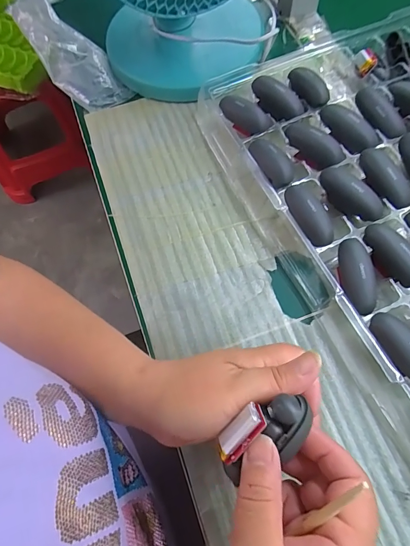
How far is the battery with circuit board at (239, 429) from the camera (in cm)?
20.9
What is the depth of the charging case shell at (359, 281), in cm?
30.5
